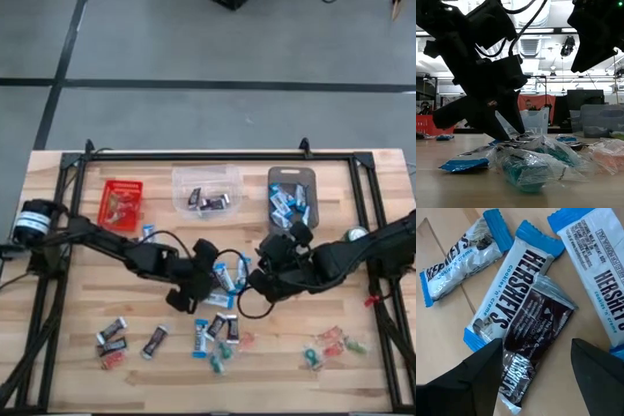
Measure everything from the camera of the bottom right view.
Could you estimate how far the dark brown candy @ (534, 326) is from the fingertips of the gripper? Measured at the fingertips, my distance to the dark brown candy @ (534, 326) is 0.5 inches.
